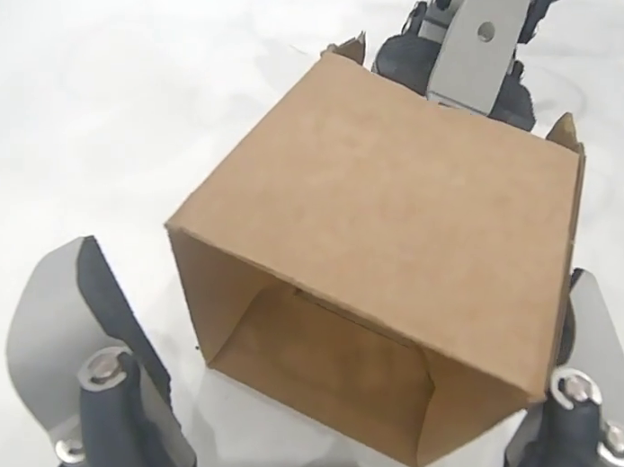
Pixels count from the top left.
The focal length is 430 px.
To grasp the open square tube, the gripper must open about 0.081 m.
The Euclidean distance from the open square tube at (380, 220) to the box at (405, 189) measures 0.011 m.
